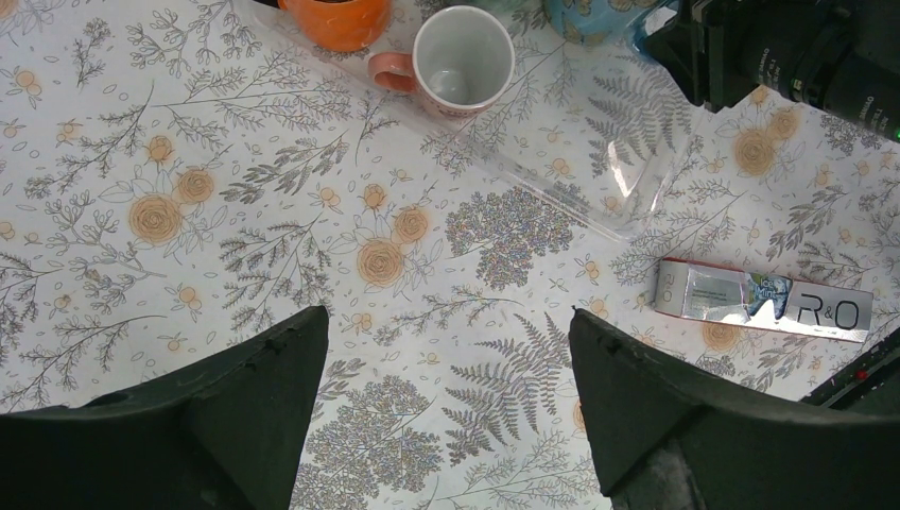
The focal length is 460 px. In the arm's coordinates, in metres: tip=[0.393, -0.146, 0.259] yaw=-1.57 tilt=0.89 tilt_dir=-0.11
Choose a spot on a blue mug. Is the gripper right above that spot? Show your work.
Blue mug: pixel (594, 23)
Going straight down, the gripper lands at: (410, 285)
Offset right in the image ≈ 0.152 m
Offset up in the image ≈ 0.221 m
Image right, in the arm's axes = (cos(yaw), sin(yaw)) = (cos(-1.57), sin(-1.57)) = (0.001, -1.000)
Image up, in the arm's axes = (-sin(yaw), cos(yaw)) = (1.000, 0.001)
Move = offset right * image right + offset up * image up = 0.152 * (0.001, -1.000) + 0.221 * (1.000, 0.001) = (0.221, -0.152) m
Goal = tip + move = (0.393, -0.146) + (0.221, -0.152) = (0.614, -0.298) m
Distance to move = sqrt(0.221^2 + (-0.152)^2) = 0.268 m
Lined up (within 0.02 m)? 0.268 >= 0.02, so no
